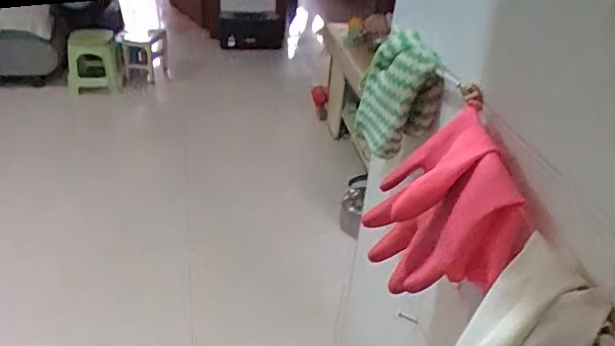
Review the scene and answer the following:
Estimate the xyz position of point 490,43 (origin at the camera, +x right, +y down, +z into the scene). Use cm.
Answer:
(16.6, -11.7, 47.3)

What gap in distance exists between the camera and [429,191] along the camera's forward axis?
474mm

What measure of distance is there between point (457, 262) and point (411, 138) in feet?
0.653

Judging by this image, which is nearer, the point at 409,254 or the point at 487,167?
the point at 487,167

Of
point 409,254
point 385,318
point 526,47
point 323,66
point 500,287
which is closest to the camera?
point 500,287

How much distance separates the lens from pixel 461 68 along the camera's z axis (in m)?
0.685

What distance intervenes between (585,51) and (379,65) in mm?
257

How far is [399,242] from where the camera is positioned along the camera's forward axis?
1.751ft

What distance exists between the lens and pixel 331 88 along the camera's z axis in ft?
7.804

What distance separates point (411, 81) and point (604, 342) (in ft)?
1.127

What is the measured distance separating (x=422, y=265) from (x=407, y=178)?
0.319 feet

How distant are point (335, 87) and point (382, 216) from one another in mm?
1838

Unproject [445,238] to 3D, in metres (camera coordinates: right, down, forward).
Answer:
(0.128, 0.061, 0.485)

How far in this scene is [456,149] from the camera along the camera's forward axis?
0.482m

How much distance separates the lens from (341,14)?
8.979 feet

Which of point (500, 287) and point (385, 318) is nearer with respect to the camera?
point (500, 287)

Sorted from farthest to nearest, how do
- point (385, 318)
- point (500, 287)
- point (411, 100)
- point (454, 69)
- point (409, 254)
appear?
point (385, 318) → point (454, 69) → point (411, 100) → point (409, 254) → point (500, 287)

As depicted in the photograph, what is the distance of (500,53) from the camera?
0.469 metres

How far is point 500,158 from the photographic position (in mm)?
463

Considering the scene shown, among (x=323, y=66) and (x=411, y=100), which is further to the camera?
(x=323, y=66)

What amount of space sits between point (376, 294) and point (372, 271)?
5.2 centimetres

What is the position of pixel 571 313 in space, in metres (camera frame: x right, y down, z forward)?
(0.172, 0.091, 0.340)

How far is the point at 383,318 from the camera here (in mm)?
1047
